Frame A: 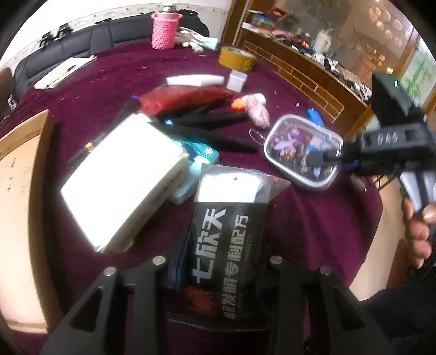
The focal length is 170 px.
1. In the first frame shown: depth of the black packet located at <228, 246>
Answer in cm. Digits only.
8.2
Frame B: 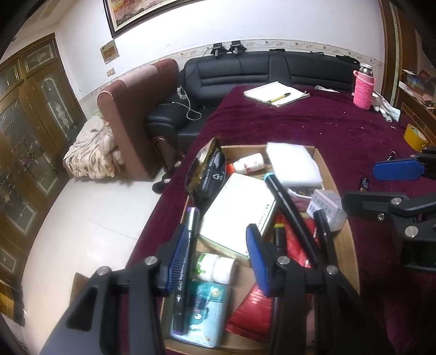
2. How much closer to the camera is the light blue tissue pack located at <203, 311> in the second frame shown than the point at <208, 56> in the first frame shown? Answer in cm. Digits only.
27.9
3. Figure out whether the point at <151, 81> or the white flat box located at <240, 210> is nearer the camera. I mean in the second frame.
white flat box located at <240, 210>
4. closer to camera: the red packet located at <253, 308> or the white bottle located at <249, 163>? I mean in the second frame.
red packet
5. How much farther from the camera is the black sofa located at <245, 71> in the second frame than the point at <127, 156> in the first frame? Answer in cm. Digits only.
107.4
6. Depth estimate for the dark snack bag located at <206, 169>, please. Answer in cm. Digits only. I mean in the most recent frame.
24.1
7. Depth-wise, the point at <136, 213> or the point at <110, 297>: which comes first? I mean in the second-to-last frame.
point at <110, 297>
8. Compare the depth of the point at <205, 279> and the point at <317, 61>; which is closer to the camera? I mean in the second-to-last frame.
point at <205, 279>
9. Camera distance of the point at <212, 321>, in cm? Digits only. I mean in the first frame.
6.8
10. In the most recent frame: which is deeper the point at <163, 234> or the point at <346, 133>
point at <346, 133>
